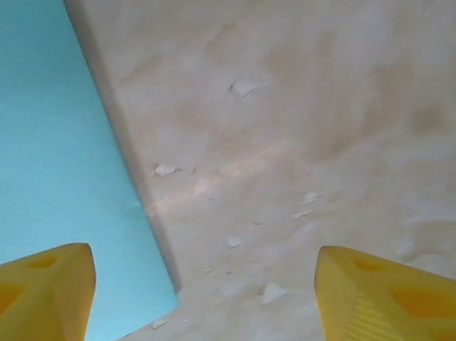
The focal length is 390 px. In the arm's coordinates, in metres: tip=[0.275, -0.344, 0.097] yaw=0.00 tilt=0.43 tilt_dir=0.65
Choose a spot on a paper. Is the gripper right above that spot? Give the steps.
Paper: pixel (9, 171)
Spot straight below the gripper: (138, 164)
Gap right in the image ≈ -0.052 m
Gap up in the image ≈ 0.002 m
Image right, in the arm's axes = (cos(yaw), sin(yaw)) = (cos(0.00), sin(0.00)) = (1.000, 0.000)
Image up, in the arm's axes = (-sin(yaw), cos(yaw)) = (0.000, 1.000)
Move = gap right × image right + gap up × image up = -0.052 × (1.000, 0.000) + 0.002 × (0.000, 1.000) = (-0.052, 0.002) m
Goal = tip + move = (0.275, -0.344) + (-0.052, 0.002) = (0.223, -0.342) m
Distance to move = √((-0.052)² + 0.002²) = 0.052 m
Lined up (within 0.02 m)? 0.052 ≥ 0.02, so no
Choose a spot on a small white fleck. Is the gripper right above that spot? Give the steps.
Small white fleck: pixel (272, 292)
Spot straight below the gripper: (138, 164)
Gap right in the image ≈ 0.071 m
Gap up in the image ≈ -0.082 m
Image right, in the arm's axes = (cos(yaw), sin(yaw)) = (cos(0.00), sin(0.00)) = (1.000, 0.000)
Image up, in the arm's axes = (-sin(yaw), cos(yaw)) = (0.000, 1.000)
Move = gap right × image right + gap up × image up = 0.071 × (1.000, 0.000) + (-0.082) × (0.000, 1.000) = (0.071, -0.082) m
Goal = tip + move = (0.275, -0.344) + (0.071, -0.082) = (0.346, -0.426) m
Distance to move = √(0.071² + (-0.082)²) = 0.108 m
Lined up (within 0.02 m)? 0.108 ≥ 0.02, so no
